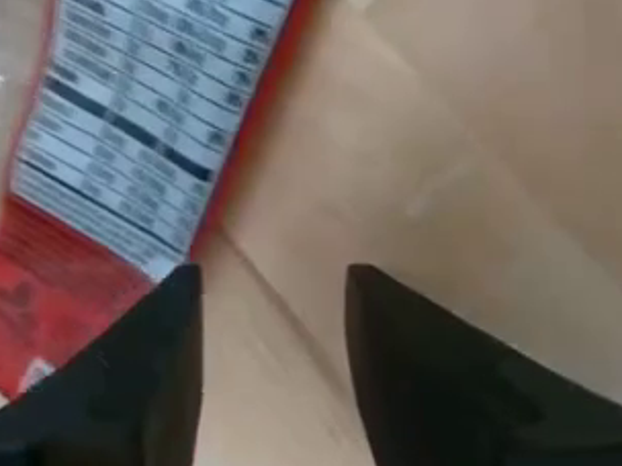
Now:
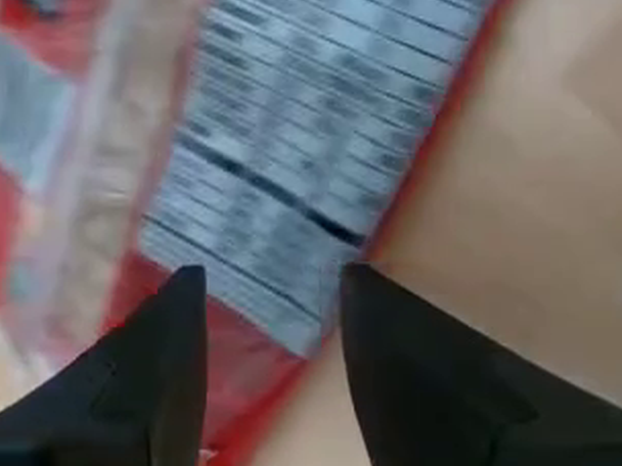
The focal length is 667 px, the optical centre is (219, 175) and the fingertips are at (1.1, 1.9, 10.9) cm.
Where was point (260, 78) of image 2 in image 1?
[119, 23]
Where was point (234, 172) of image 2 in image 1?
[98, 114]
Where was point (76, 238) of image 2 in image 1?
out of view
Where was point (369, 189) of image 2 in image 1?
[217, 126]
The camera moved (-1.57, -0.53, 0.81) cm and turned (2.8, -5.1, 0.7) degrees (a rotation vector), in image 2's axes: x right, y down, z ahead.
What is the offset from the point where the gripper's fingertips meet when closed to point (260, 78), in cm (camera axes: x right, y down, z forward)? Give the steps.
Match in image 1: (119, 23)
Lens distortion: small
Without the rotation = (119, 23) rotated by (-2.8, 5.1, -0.7) degrees = (178, 59)
Parallax in x = 178 - 260 = -82 px
Pixels from centre = 178 - 219 = -41 px
Depth = (focal length · move right - pixels from centre · move ahead) / parallax = (667 · (-1.57) - (-41) · 0.81) / (-82) = (-1047.19 - (-33.21)) / (-82) = -1013.98 / (-82) = 12.4 cm
Right of the camera = (x - centre x) · depth / focal length = (260 - 219) · 12.4 / 667 = 0.8 cm
Down from the camera = (y - centre y) · depth / focal length = (78 - 175) · 12.4 / 667 = -1.8 cm
Offset = (right, down, depth) - fingertips = (0.8, -1.8, 12.4) - (1.1, 1.9, 10.9) = (-0.3, -3.7, 1.5) cm
Would the fingertips close on that exact spot? no
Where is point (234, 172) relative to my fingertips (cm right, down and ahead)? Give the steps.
Match in image 1: (98, 114)
Lens distortion: small
Without the rotation = (98, 114) rotated by (-2.8, 5.1, -0.7) degrees = (158, 148)
Parallax in x = 158 - 234 = -76 px
Pixels from centre = 158 - 219 = -61 px
Depth = (focal length · move right - pixels from centre · move ahead) / parallax = (667 · (-1.57) - (-61) · 0.81) / (-76) = (-1047.19 - (-49.41)) / (-76) = -997.78 / (-76) = 13.1 cm
Right of the camera = (x - centre x) · depth / focal length = (234 - 219) · 13.1 / 667 = 0.3 cm
Down from the camera = (y - centre y) · depth / focal length = (172 - 175) · 13.1 / 667 = -0.1 cm
Offset = (right, down, depth) - fingertips = (0.3, -0.1, 13.1) - (1.1, 1.9, 10.9) = (-0.8, -2.0, 2.2) cm
Would the fingertips close on that exact spot? no
